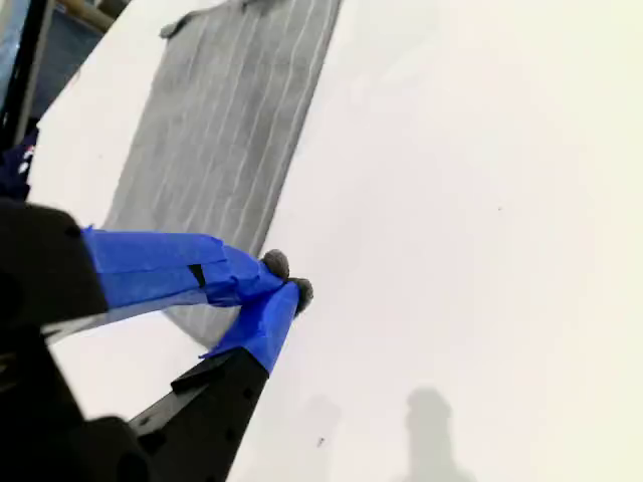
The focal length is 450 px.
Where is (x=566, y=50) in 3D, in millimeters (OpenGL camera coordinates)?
(112, 88, -211)

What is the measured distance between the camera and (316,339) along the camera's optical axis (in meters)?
0.279

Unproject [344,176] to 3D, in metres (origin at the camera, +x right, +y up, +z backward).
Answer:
(0.012, 0.041, -0.287)

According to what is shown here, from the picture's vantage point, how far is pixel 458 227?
8.98 inches

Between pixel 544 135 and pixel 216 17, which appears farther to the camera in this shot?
pixel 216 17

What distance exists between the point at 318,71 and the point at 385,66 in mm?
54

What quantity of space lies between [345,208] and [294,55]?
128 millimetres

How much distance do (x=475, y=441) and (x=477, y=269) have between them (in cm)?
7.6

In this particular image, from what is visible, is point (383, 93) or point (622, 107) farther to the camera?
point (383, 93)

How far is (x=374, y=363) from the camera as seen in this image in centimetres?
24.8

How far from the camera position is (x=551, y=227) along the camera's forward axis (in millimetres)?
197

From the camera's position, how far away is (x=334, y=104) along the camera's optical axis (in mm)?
304

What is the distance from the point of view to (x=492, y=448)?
0.636 feet

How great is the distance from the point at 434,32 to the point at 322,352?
20.1 centimetres

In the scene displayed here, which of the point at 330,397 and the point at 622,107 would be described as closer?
the point at 622,107

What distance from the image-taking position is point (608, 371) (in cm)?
17.1

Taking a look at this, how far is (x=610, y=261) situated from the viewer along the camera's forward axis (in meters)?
0.178

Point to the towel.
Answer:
(230,131)
